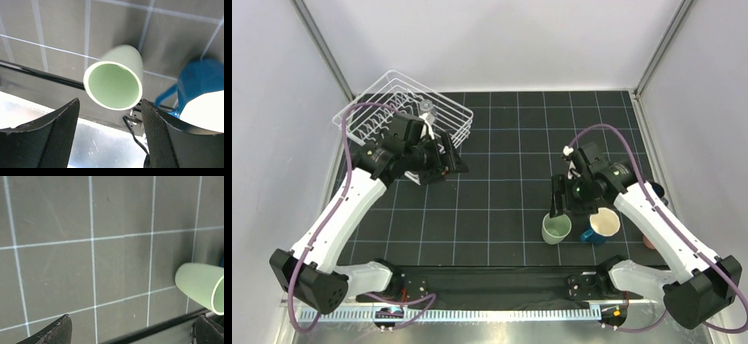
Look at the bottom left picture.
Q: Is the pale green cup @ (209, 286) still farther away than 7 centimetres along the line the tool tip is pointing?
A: Yes.
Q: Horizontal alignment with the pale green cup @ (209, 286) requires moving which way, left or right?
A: Right.
